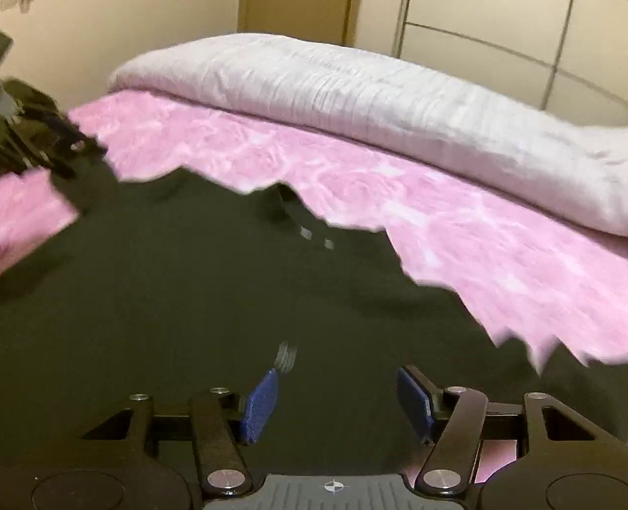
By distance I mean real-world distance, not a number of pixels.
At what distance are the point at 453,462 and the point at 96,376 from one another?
0.931ft

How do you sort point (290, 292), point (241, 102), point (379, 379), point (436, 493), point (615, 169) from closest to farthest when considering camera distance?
point (436, 493) → point (379, 379) → point (290, 292) → point (615, 169) → point (241, 102)

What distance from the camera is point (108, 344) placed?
274mm

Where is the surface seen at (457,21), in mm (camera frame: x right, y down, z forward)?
(739, -1281, 1578)

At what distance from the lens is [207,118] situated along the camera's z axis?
0.77m

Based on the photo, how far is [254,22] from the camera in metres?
2.11

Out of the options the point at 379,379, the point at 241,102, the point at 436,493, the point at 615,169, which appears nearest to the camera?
the point at 436,493

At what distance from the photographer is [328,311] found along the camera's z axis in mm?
337

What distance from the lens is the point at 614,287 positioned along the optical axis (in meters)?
0.43

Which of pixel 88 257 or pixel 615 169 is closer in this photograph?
pixel 88 257

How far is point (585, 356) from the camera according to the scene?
330mm

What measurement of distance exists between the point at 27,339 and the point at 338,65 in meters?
0.84

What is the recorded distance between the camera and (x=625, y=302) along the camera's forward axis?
1.348 ft

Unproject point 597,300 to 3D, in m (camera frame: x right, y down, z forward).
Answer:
(0.405, 0.056, 0.410)

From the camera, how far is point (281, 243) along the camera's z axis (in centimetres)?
41.5

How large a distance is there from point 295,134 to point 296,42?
0.46 metres

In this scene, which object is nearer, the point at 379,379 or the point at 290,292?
the point at 379,379

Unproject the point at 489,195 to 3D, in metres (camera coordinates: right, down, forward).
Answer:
(0.312, -0.113, 0.600)

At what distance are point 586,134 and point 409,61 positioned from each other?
134.7 centimetres

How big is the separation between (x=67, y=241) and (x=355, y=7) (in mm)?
2074

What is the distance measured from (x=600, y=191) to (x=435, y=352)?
533 millimetres

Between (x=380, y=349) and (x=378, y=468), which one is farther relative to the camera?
(x=380, y=349)

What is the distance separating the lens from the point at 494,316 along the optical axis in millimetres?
373
